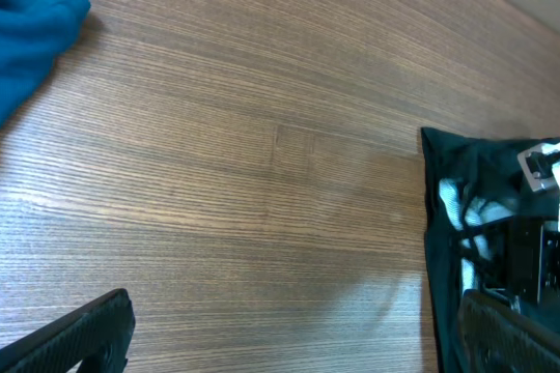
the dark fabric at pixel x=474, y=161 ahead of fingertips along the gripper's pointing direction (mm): 295
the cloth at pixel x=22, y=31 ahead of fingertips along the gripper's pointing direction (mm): 142
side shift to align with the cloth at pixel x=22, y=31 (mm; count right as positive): -159
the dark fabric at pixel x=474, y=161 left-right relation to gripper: right
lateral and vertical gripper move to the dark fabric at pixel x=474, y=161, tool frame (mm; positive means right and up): 206, -72
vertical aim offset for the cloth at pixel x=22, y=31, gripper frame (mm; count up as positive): 68
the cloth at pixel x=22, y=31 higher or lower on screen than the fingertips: higher
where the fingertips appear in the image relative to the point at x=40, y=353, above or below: above
